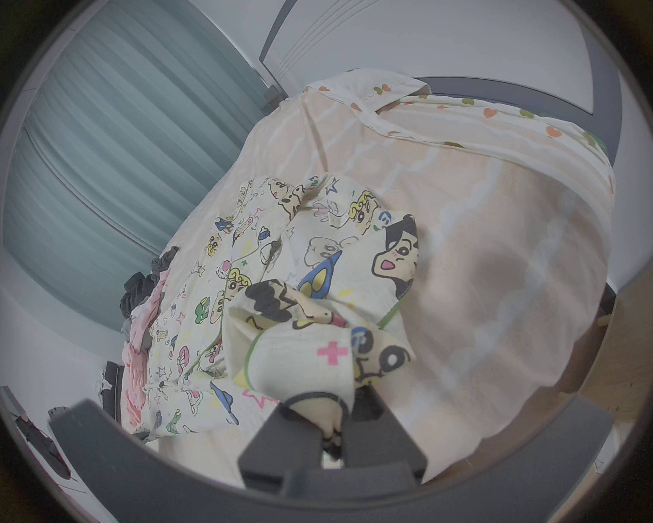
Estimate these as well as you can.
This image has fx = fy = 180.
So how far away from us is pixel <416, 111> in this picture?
Roughly 247 mm.
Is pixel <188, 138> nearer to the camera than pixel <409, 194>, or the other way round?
Pixel <409, 194>, by the look of it.
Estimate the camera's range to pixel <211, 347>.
Roughly 190 mm.
